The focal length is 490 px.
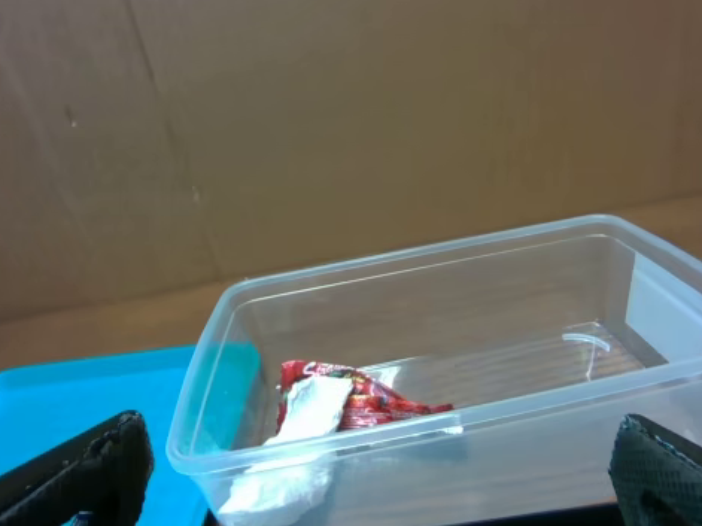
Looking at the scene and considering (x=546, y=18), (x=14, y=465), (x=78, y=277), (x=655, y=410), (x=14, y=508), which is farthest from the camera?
(x=78, y=277)

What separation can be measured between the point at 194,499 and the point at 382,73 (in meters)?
0.46

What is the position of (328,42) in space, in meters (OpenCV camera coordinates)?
(-0.024, -0.245, 0.537)

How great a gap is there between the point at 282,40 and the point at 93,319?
1.335 feet

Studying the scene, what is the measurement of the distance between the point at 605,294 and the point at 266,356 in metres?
0.29

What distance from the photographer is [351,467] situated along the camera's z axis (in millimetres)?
242

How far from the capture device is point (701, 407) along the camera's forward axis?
0.24 metres

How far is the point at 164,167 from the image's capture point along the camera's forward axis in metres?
0.58

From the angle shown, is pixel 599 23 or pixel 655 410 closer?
pixel 655 410

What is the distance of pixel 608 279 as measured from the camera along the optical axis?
0.38 m

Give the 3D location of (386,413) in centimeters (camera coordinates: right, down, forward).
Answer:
(2.5, 10.2, 32.8)

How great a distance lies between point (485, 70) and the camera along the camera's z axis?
558 mm

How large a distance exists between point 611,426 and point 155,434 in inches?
13.11

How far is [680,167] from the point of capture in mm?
619

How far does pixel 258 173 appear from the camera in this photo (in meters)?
0.59

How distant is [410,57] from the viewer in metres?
0.55

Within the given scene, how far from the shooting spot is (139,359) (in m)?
0.47

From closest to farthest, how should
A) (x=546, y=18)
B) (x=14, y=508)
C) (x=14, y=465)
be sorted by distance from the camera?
(x=14, y=508) → (x=14, y=465) → (x=546, y=18)

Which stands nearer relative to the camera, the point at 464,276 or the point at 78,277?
the point at 464,276

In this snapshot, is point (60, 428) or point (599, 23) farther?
point (599, 23)

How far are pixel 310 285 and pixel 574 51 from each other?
1.417 feet

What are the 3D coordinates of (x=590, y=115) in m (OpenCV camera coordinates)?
(0.301, -0.185, 0.585)

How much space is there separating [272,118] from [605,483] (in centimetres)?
48.4
